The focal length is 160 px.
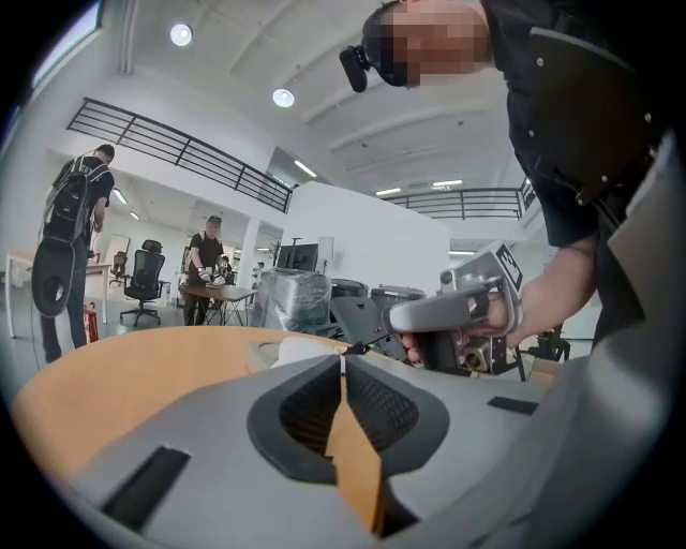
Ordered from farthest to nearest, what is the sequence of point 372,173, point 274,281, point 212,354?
point 372,173 > point 274,281 > point 212,354

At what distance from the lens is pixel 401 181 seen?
8.002 meters

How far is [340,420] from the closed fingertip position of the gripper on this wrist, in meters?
0.408

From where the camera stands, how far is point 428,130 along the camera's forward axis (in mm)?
4682

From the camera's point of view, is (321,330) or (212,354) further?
(321,330)

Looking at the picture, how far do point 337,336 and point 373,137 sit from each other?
786.8cm

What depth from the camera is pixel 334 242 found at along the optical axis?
415.9 cm

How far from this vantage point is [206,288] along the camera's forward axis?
1885 mm

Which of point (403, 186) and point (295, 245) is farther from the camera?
point (403, 186)

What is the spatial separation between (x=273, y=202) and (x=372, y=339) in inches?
232.97

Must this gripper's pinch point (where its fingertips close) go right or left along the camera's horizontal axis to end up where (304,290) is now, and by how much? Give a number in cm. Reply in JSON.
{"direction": "left", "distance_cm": 40.7}

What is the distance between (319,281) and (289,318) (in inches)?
21.32

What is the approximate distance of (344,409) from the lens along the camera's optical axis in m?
0.381

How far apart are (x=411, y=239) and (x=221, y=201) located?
5.265 metres

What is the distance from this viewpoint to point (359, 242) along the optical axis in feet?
12.225

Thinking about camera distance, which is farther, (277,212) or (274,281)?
(277,212)

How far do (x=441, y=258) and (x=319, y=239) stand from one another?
2.548m

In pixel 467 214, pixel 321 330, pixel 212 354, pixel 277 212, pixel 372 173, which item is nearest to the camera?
pixel 212 354

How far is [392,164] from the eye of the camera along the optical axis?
6.966 meters

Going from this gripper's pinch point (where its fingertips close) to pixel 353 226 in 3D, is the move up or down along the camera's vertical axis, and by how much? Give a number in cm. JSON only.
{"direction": "up", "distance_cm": 113.7}

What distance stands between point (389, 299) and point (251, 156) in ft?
20.792

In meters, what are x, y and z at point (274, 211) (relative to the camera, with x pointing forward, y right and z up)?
(5.444, -2.446, 2.145)

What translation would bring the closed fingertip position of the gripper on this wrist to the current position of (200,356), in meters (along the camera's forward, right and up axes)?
(0.344, -0.544, -0.274)

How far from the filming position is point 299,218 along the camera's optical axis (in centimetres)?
527.1

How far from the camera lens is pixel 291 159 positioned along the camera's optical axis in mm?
6409

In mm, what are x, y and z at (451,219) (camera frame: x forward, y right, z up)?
(4238, 3326, 1561)

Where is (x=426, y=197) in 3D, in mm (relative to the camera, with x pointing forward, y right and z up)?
(5229, 3065, 2664)
